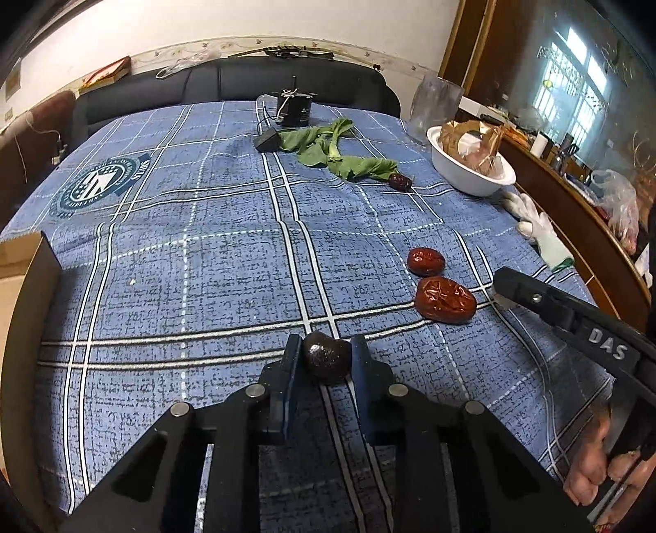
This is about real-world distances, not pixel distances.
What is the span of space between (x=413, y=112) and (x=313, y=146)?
10.14 inches

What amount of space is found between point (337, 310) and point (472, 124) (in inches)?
12.21

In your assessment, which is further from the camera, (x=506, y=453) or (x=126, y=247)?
(x=126, y=247)

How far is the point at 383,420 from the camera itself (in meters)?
0.067

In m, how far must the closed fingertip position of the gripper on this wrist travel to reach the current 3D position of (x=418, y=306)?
0.065

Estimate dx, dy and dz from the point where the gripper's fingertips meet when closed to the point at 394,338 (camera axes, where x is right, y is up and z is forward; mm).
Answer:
(41, -2, 13)

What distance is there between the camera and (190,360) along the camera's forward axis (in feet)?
0.367

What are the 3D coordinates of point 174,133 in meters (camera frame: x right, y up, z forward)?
(-0.242, 0.227, 0.298)

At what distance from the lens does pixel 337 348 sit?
11.4cm

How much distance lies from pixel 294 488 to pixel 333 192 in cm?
22.1

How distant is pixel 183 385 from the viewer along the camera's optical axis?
10.2cm

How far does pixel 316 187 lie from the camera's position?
0.734ft

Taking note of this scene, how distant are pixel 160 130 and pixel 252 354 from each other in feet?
1.377

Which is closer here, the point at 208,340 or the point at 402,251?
the point at 208,340

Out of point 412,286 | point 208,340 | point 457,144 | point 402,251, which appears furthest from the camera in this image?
point 457,144

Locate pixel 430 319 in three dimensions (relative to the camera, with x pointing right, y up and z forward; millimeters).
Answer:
(69, -29, 156)

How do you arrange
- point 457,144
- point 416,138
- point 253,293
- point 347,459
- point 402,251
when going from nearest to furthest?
point 347,459, point 253,293, point 402,251, point 457,144, point 416,138

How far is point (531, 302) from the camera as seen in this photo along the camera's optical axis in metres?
0.110

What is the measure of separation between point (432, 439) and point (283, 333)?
96mm

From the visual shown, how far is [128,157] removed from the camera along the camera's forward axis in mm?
237

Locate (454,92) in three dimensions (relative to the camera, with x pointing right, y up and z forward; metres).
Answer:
(0.223, 0.321, 0.310)

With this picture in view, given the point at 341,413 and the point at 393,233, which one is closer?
the point at 341,413

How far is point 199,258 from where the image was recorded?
0.151 metres

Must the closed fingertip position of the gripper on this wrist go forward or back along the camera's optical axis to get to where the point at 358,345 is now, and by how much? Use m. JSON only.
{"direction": "back", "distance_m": 0.021}

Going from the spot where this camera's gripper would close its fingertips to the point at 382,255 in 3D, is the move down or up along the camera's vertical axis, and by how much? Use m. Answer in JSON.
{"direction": "up", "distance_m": 0.050}

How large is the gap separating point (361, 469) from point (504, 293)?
13.2cm

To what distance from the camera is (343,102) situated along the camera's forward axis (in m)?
0.993
